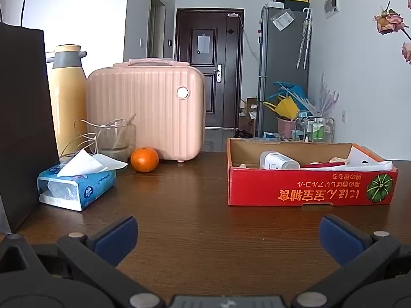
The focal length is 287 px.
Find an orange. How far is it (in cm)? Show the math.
Location: (144, 159)
Opposite edges: (130, 160), (159, 160)
Size in pixels = 159 - 130 = 29 px
Real size ~ 6.6 cm
Depth = focal length * real size / size in pixels = 287 * 6.6 / 29 = 65.3 cm
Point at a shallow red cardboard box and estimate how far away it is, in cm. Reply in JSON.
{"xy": [311, 191], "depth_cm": 48.3}
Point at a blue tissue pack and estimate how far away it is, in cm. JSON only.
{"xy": [76, 183], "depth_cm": 41.3}
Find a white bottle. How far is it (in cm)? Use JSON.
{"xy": [279, 160], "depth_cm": 54.5}
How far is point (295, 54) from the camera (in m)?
3.100
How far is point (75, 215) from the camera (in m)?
0.415
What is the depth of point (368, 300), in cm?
5.5
